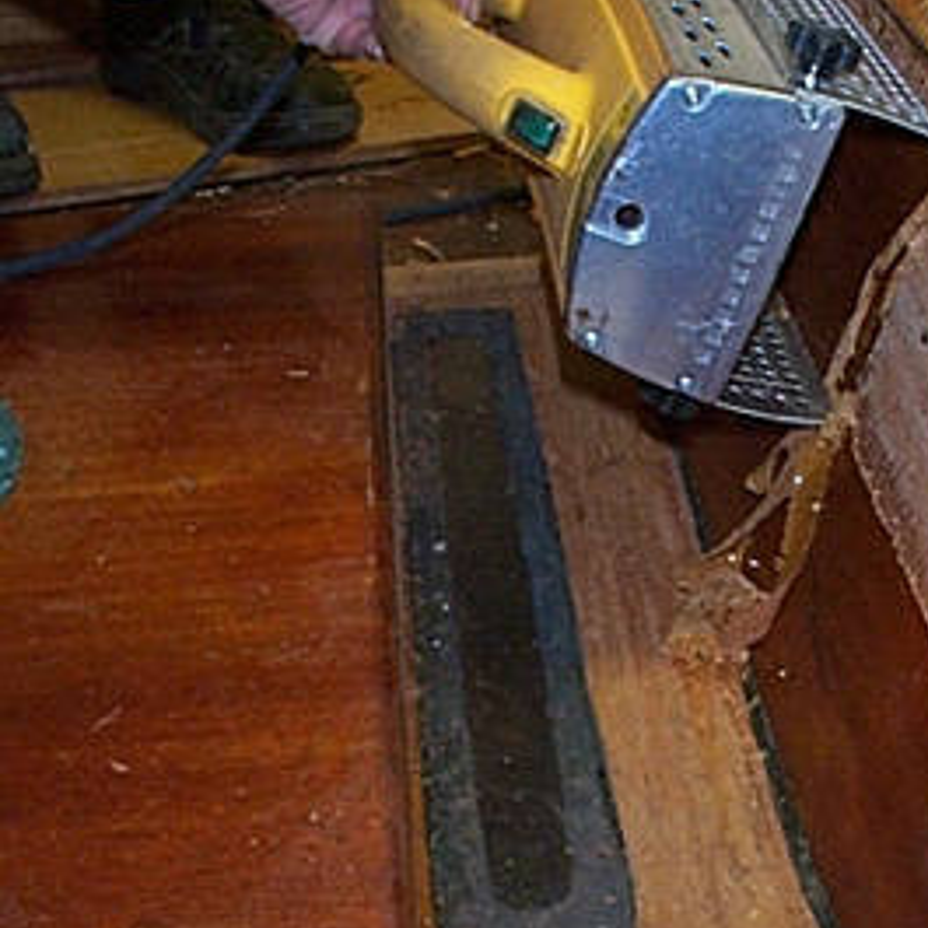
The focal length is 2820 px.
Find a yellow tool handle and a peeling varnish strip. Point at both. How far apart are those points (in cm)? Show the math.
Yellow tool handle: at (481, 54), depth ≈ 129.5 cm
Peeling varnish strip: at (782, 499), depth ≈ 141.6 cm
Gap in the image plane ≈ 24.6 cm
Depth gap = 141.6 - 129.5 = 12.1 cm
Distance = √(gap in the image plane² + depth gap²) = √(24.6² + 12.1²) = 27.4 cm
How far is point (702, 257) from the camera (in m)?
1.26
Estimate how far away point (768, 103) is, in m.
1.22
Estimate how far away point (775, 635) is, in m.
1.46
